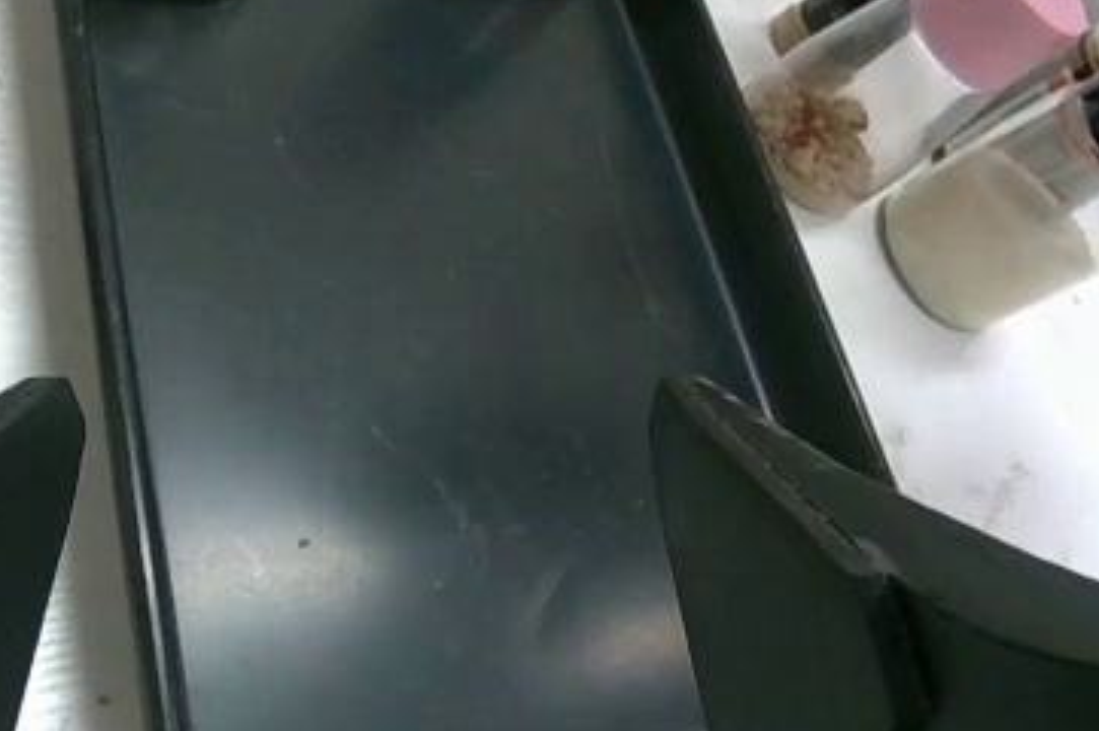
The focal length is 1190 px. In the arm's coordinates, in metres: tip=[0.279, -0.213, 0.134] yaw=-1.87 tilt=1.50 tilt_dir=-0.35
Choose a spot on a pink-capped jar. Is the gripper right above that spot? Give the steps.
Pink-capped jar: at (856, 105)
Going straight down, the gripper lands at: (61, 655)
Offset right in the image: about 0.233 m
Offset up in the image: about 0.212 m
Image right, in the arm's axes = (cos(yaw), sin(yaw)) = (cos(-1.87), sin(-1.87)) = (-0.295, -0.956)
Image up, in the arm's axes = (-sin(yaw), cos(yaw)) = (0.956, -0.295)
Move = offset right * image right + offset up * image up = 0.233 * (-0.295, -0.956) + 0.212 * (0.956, -0.295) = (0.134, -0.285) m
Target = tip + move = (0.279, -0.213) + (0.134, -0.285) = (0.413, -0.498) m
Distance to move = sqrt(0.134^2 + (-0.285)^2) = 0.315 m
Lined up (within 0.02 m)? 0.315 >= 0.02, so no
